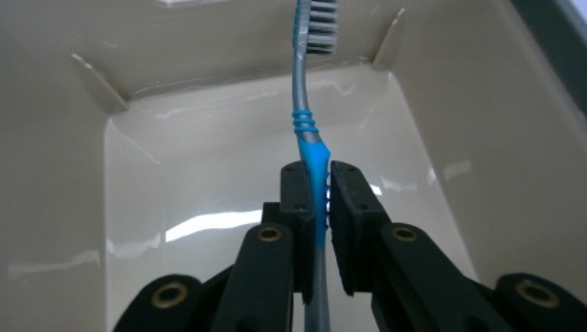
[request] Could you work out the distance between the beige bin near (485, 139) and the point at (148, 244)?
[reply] About 0.162 metres
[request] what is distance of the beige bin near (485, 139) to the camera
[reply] About 0.127 metres
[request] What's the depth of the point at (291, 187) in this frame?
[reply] About 0.085 metres
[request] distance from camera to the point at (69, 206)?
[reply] About 0.129 metres
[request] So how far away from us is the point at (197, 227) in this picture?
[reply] About 0.149 metres
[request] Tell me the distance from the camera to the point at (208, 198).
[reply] About 0.154 metres
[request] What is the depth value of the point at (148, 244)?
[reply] About 0.147 metres
